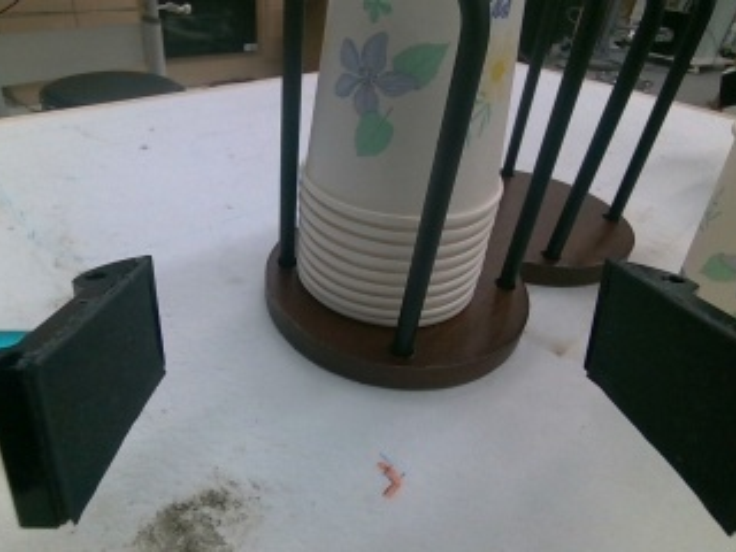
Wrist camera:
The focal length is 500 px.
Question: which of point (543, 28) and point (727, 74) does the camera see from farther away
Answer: point (727, 74)

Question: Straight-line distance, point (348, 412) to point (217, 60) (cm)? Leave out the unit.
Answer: 262.5

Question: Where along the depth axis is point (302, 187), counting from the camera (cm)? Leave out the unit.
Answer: 17.5

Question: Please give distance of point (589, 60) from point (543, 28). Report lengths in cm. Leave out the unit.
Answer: 11.0

